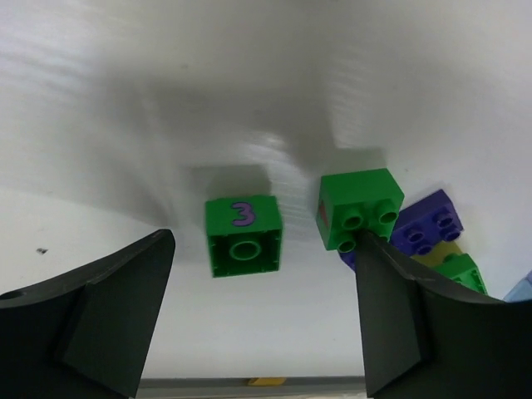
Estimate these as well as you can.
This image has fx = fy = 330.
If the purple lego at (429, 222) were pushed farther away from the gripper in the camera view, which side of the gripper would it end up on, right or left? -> right
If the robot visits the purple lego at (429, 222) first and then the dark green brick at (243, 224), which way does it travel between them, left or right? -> left
